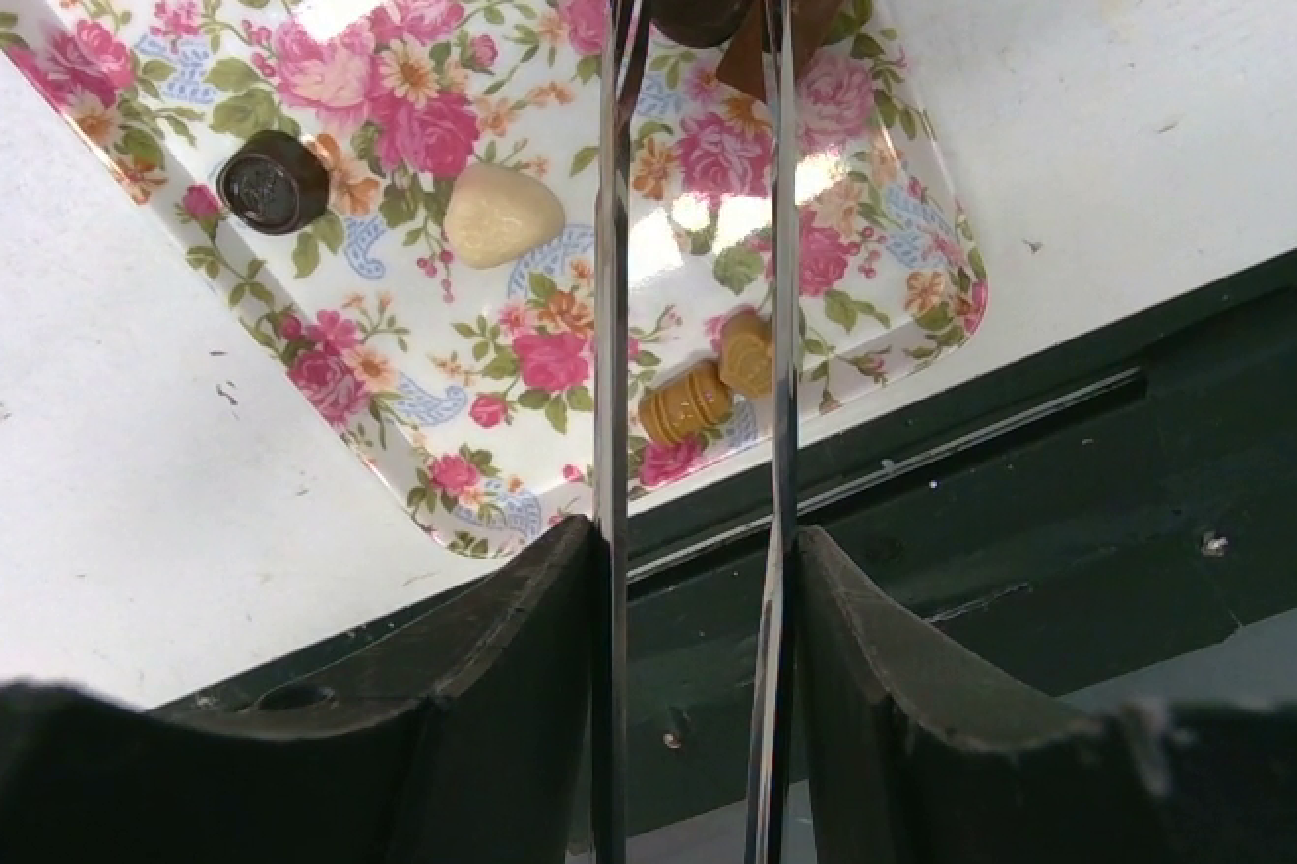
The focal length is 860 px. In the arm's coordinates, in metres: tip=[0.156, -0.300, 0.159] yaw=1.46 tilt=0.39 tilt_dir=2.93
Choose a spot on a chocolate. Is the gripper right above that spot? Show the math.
Chocolate: pixel (272, 178)
Going straight down, the gripper lands at: (696, 281)
Error right in the image ≈ -0.122 m
Error up in the image ≈ 0.036 m
Image right, in the arm's axes = (cos(yaw), sin(yaw)) = (cos(1.46), sin(1.46)) = (0.111, 0.994)
Image up, in the arm's axes = (-sin(yaw), cos(yaw)) = (-0.994, 0.111)
Move = error right · image right + error up · image up = -0.122 · (0.111, 0.994) + 0.036 · (-0.994, 0.111) = (-0.049, -0.117) m
New position = tip + move = (0.156, -0.300) + (-0.049, -0.117) = (0.107, -0.417) m
Distance to move = √((-0.049)² + (-0.117)²) = 0.127 m
Lined up (within 0.02 m)? 0.127 ≥ 0.02, so no
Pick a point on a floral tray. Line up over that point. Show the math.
Floral tray: pixel (418, 63)
Going straight down, the gripper lands at: (696, 281)
Error right in the image ≈ -0.078 m
Error up in the image ≈ 0.065 m
Image right, in the arm's axes = (cos(yaw), sin(yaw)) = (cos(1.46), sin(1.46)) = (0.111, 0.994)
Image up, in the arm's axes = (-sin(yaw), cos(yaw)) = (-0.994, 0.111)
Move = error right · image right + error up · image up = -0.078 · (0.111, 0.994) + 0.065 · (-0.994, 0.111) = (-0.073, -0.070) m
New position = tip + move = (0.156, -0.300) + (-0.073, -0.070) = (0.083, -0.370) m
Distance to move = √((-0.073)² + (-0.070)²) = 0.101 m
Lined up before moving (within 0.02 m)? 0.101 ≥ 0.02, so no
